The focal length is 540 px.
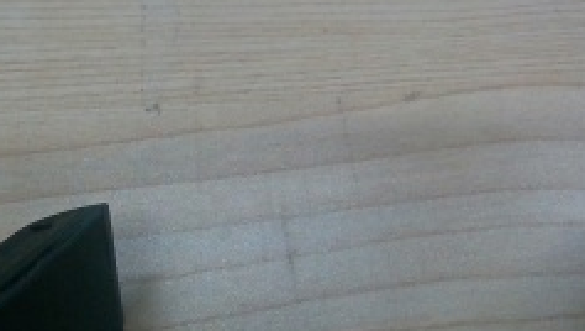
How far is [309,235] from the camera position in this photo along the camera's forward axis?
10.6 centimetres

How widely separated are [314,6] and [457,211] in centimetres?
6.3

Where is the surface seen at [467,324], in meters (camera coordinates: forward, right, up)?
(0.095, 0.032, -0.029)

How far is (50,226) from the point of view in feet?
0.267

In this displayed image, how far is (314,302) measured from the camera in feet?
0.325

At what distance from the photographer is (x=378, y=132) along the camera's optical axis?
116mm

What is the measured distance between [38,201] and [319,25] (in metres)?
0.074

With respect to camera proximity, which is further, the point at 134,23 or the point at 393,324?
the point at 134,23

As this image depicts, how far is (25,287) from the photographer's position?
0.067 meters

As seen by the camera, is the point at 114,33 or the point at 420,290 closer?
the point at 420,290

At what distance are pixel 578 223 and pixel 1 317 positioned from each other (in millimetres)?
100

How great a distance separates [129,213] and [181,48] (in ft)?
0.141

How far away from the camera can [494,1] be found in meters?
0.133

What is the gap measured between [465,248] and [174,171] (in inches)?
2.43

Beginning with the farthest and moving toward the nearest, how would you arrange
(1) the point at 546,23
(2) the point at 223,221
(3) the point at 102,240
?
(1) the point at 546,23
(2) the point at 223,221
(3) the point at 102,240

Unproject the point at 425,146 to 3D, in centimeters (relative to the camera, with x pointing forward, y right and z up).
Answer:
(11.4, 2.9, 0.4)

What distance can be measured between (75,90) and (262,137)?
0.045 meters

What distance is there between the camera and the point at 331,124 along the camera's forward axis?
0.118m

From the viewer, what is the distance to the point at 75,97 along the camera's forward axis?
126 millimetres

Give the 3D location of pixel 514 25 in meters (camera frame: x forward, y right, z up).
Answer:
(0.129, 0.054, 0.034)

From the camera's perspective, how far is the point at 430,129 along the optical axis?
116 mm

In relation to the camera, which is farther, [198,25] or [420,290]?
[198,25]

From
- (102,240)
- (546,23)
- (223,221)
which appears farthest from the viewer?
(546,23)
